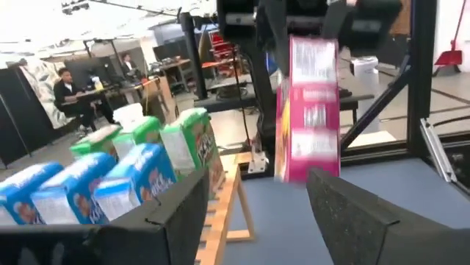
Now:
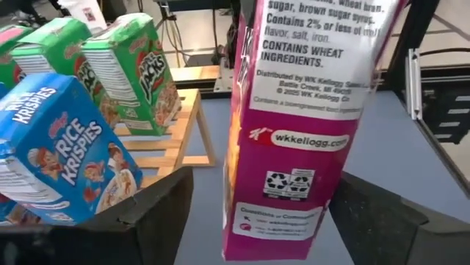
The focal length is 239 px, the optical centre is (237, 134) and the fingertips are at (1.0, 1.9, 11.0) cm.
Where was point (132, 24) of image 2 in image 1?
[194, 115]
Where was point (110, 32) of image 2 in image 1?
[179, 120]
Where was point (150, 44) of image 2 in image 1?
[204, 128]
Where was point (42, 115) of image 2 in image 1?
[147, 167]
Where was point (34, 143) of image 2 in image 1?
[143, 183]
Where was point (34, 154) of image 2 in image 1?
[142, 192]
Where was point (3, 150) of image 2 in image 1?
[129, 185]
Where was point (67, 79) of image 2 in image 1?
[158, 146]
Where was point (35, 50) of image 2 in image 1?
[129, 137]
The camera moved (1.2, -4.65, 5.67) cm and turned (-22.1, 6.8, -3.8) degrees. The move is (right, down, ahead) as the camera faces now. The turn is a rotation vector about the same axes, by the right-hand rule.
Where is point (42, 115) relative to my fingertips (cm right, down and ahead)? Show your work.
Same point in image 1: (147, 167)
Lens distortion: small
Corrected for the turn = (147, 167) rotated by (22.1, -6.8, 3.8) degrees = (111, 65)
Disparity in x = 111 - 42 = 69 px
Pixels from centre = 111 - 237 = -126 px
Depth = (focal length · move right - pixels from centre · move ahead) / disparity = (239 · 1.2 - (-126) · 5.67) / 69 = (286.8 - (-714.42)) / 69 = 1001.22 / 69 = 14.5 cm
Right of the camera ≈ -12.0 cm
Down from the camera ≈ -1.2 cm
From the fingertips = (right, down, depth) - fingertips = (-12.0, -1.2, 14.5) - (1.0, 1.9, 11.0) = (-13.0, -3.1, 3.5) cm
Would closing now pinch that exact spot? no
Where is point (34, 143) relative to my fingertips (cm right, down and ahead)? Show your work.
Same point in image 1: (143, 183)
Lens distortion: small
Corrected for the turn = (143, 183) rotated by (22.1, -6.8, 3.8) degrees = (108, 82)
Disparity in x = 108 - 34 = 74 px
Pixels from centre = 108 - 237 = -129 px
Depth = (focal length · move right - pixels from centre · move ahead) / disparity = (239 · 1.2 - (-129) · 5.67) / 74 = (286.8 - (-731.43)) / 74 = 1018.23 / 74 = 13.8 cm
Right of the camera ≈ -11.9 cm
Down from the camera ≈ 0.5 cm
From the fingertips = (right, down, depth) - fingertips = (-11.9, 0.5, 13.8) - (1.0, 1.9, 11.0) = (-12.9, -1.4, 2.8) cm
Would closing now pinch that exact spot? no
